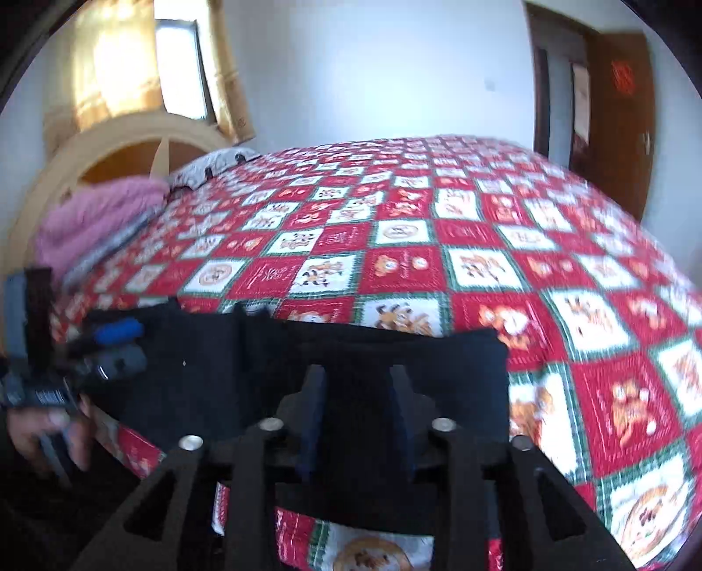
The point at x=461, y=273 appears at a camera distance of 27.8 centimeters.
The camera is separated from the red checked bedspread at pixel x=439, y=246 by 32.9 centimeters.
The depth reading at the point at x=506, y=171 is 60.7 centimeters.
